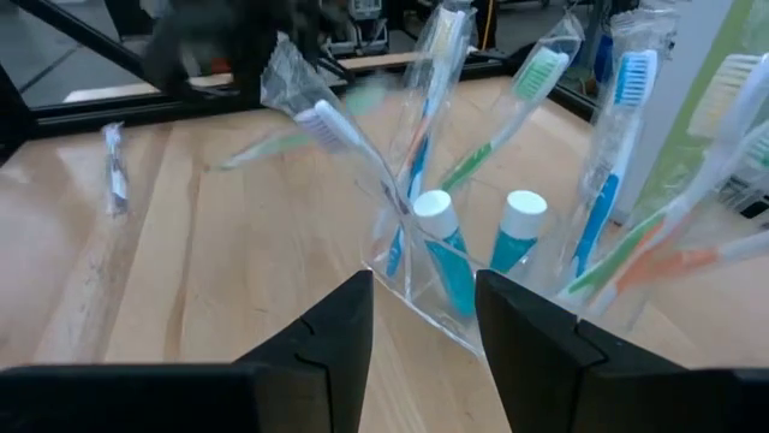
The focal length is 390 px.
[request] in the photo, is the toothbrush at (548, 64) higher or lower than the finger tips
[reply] higher
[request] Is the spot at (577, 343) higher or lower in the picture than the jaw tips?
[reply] lower
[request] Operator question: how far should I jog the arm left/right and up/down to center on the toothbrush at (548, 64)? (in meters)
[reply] 0.071 meters to the right and 0.060 meters up
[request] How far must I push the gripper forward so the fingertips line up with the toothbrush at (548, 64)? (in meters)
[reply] 0.116 meters
